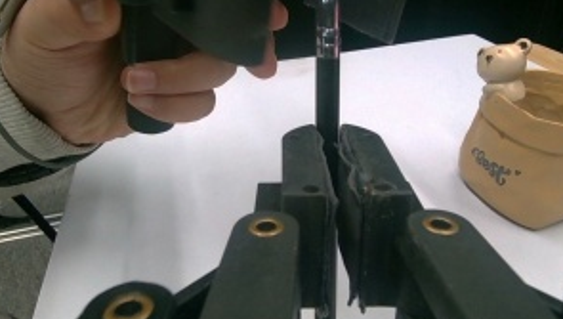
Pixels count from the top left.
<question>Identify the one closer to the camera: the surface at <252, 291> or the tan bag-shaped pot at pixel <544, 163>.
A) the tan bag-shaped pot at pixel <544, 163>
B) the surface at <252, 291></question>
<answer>B) the surface at <252, 291></answer>
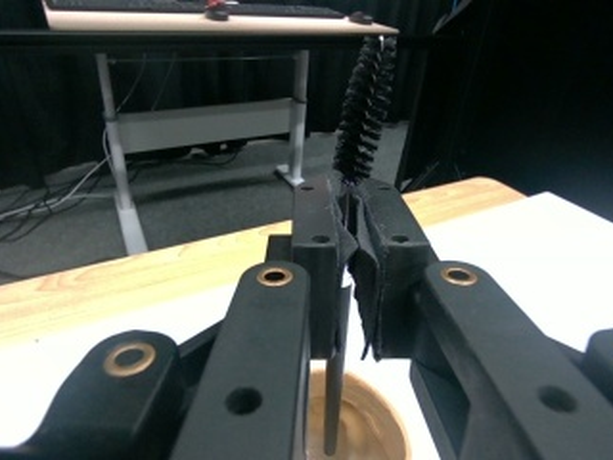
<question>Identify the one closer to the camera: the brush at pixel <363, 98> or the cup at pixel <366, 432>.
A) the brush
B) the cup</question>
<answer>A) the brush</answer>
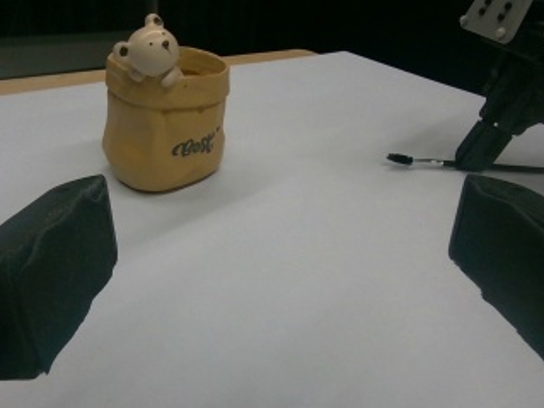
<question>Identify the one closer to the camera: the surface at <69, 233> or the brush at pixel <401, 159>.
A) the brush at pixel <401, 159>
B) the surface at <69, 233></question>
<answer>B) the surface at <69, 233></answer>
